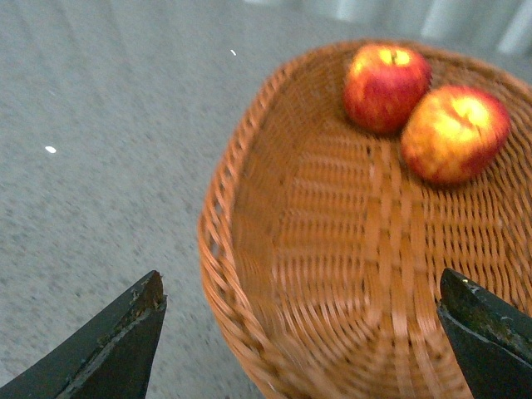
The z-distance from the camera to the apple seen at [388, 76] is 25.7 centimeters.
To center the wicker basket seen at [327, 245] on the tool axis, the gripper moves 3.4 centimeters right and 6.9 centimeters down.
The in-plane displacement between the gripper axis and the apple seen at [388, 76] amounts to 8.7 centimeters right and 2.7 centimeters up.
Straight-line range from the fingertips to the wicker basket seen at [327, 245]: 13.0 centimeters.
